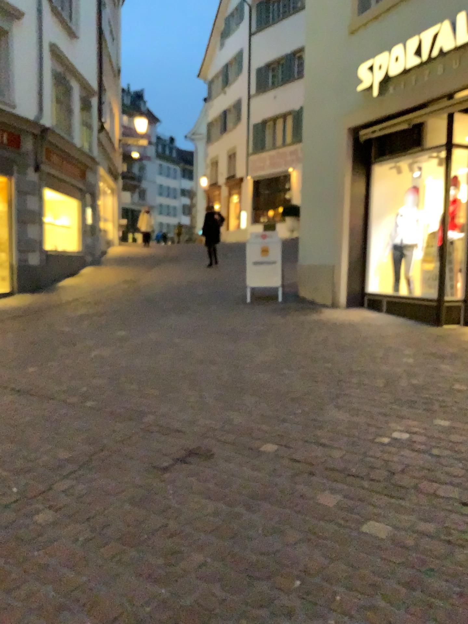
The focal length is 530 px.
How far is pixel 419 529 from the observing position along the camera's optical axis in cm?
205

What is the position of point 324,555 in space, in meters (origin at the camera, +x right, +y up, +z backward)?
(0.33, -0.92, -1.93)

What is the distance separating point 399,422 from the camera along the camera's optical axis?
10.3 feet

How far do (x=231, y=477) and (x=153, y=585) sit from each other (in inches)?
31.0

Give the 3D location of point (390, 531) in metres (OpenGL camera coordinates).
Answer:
(0.61, -0.88, -2.05)

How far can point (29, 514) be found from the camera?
2.39 meters

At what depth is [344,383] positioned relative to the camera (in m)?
3.93

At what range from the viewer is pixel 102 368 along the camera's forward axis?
4.70 meters

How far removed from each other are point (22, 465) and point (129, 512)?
92 centimetres

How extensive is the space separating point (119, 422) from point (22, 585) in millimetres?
1529

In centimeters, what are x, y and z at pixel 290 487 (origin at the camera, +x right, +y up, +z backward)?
(26, -84, -243)

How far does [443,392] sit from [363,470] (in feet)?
4.44

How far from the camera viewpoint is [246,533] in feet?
6.87

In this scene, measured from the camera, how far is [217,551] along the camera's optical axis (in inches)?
78.9

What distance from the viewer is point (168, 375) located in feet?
14.3

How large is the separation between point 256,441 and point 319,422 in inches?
18.1

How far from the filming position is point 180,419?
3.39m
